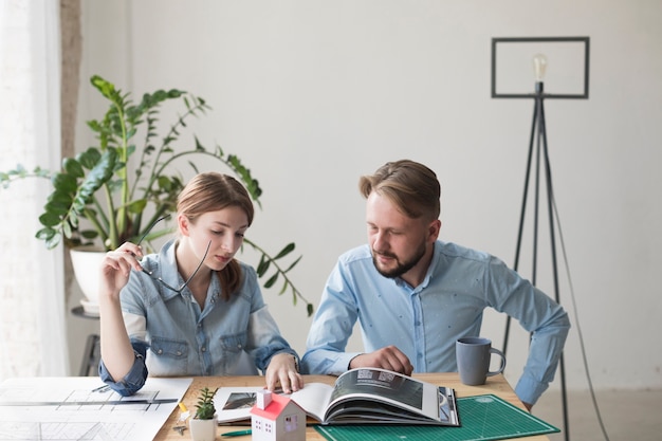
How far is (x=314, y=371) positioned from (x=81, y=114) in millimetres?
2185

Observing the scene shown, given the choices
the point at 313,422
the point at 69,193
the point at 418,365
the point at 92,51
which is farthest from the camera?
the point at 92,51

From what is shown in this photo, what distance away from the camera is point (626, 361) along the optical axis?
12.9 ft

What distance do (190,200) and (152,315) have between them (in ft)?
0.92

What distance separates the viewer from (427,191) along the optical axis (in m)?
2.03

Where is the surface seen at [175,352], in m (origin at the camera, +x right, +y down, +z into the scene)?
(-0.36, 0.31, 1.91)

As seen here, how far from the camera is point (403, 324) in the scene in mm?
2141

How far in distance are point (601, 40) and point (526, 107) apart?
18.0 inches

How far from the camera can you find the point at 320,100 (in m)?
3.77

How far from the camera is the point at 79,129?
358cm

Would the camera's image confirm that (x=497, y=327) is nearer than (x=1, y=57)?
No

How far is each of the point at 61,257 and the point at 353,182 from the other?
4.50ft

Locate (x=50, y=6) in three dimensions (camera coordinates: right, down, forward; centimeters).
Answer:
(-103, -78, 301)

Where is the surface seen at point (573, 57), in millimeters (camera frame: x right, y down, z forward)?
(1116, -749, 3773)

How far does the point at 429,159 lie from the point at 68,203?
176 centimetres

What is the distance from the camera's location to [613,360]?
155 inches

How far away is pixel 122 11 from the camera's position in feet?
12.1

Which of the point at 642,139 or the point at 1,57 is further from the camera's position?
the point at 642,139

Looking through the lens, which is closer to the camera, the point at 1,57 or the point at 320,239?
the point at 1,57

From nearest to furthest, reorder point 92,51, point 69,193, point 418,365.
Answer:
point 418,365, point 69,193, point 92,51

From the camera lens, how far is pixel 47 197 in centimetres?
287

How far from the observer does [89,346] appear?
3010 millimetres

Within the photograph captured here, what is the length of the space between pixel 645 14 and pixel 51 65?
8.59 ft
